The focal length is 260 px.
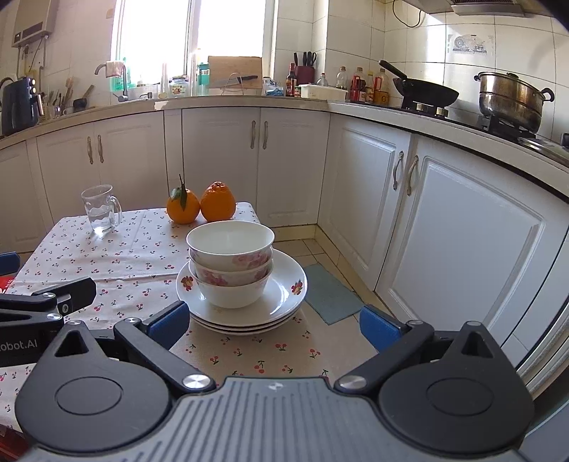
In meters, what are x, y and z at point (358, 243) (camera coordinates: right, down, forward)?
(0.379, -0.005, 1.179)

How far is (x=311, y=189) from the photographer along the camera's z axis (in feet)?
4.833

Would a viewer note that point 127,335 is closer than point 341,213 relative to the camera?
Yes

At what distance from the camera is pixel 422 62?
1.054 meters

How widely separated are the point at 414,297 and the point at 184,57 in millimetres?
1868

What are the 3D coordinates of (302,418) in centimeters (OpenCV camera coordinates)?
(0.5, 3.3, 4.3)

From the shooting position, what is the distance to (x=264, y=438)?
0.037 meters

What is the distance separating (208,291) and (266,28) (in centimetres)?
186.4

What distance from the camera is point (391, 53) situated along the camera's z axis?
4.164 ft

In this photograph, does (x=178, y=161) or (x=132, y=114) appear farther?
(x=178, y=161)

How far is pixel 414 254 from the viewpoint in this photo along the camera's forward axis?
830 millimetres

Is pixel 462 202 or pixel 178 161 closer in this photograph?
pixel 462 202

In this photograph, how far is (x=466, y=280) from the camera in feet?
2.009

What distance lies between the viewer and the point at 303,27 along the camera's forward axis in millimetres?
1358

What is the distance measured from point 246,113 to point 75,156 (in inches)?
35.63

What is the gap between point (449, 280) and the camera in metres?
0.680

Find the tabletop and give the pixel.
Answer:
(117, 263)

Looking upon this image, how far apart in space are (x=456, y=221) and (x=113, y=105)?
1.413 metres

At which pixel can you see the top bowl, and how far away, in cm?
[230,240], 35.6 cm
